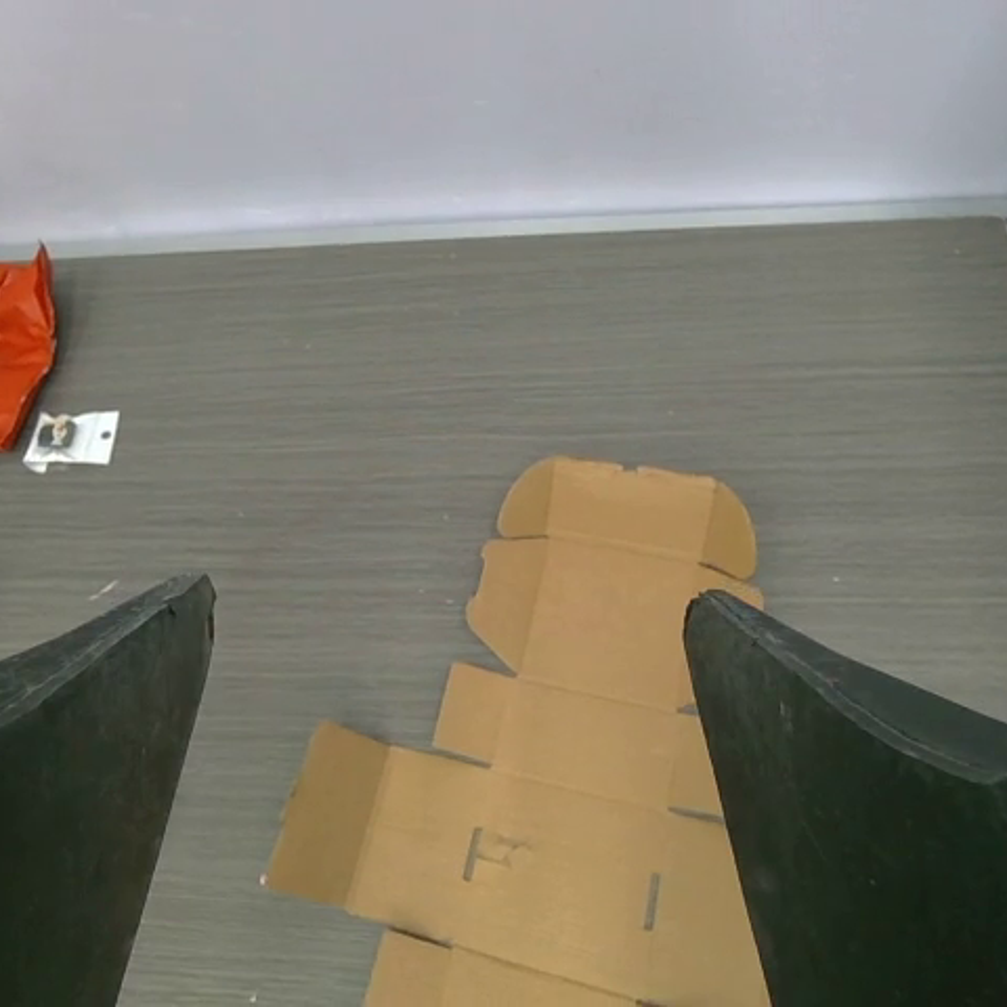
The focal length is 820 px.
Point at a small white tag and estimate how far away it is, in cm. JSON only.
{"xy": [63, 439], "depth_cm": 65.6}
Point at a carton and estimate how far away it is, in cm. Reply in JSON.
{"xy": [548, 861], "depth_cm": 47.5}
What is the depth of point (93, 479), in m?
0.64
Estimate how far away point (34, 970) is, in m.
0.09
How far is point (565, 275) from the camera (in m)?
0.67
